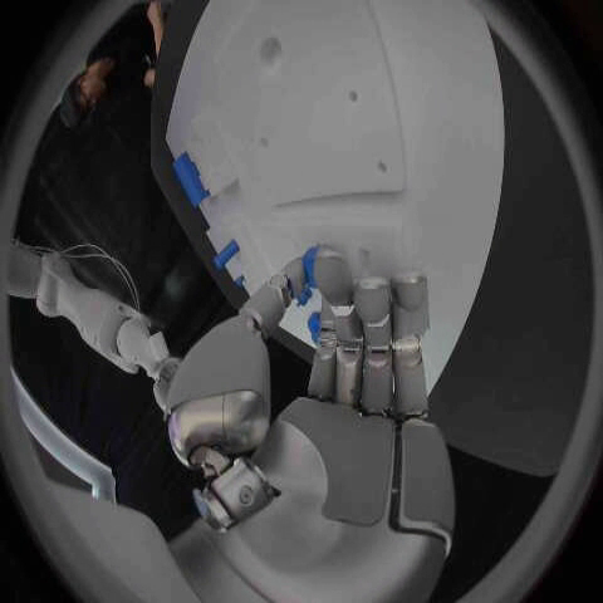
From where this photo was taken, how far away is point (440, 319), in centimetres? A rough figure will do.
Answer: 10 cm.
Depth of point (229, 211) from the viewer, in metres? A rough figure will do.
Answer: 0.20 m.
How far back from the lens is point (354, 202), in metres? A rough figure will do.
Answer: 0.10 m.
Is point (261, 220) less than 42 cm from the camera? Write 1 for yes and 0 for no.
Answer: 1
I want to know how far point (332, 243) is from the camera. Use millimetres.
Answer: 120 mm.
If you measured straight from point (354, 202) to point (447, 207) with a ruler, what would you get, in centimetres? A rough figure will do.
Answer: 6 cm.
